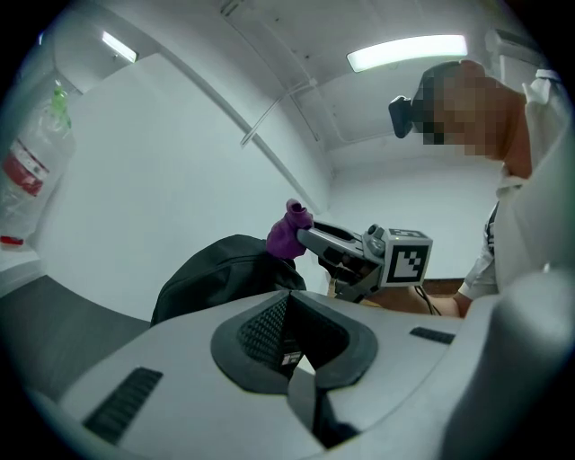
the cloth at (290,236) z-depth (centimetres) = 20.7
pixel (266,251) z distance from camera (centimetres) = 25.9
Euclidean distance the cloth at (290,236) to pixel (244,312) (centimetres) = 15.4
